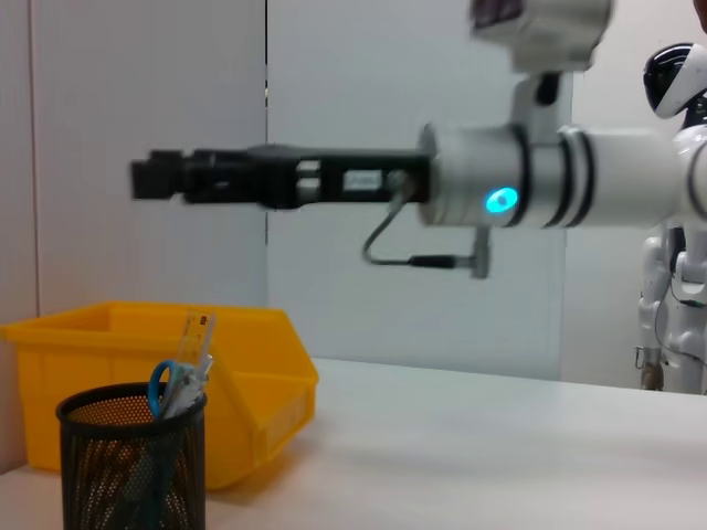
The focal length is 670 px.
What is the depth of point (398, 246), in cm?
89.8
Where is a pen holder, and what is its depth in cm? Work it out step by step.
Position in the image: (134, 457)
Endpoints: (61, 456), (204, 456)
Span in the image = 204 − 61 = 143 px
Actual span ≈ 7.5 cm
Distance from the camera = focal length × actual span ÷ span in the image = 670 × 7.5 ÷ 143 = 35.1 cm
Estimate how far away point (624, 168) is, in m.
0.46
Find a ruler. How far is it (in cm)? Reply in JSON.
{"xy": [197, 339], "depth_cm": 38.6}
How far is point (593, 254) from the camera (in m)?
2.49
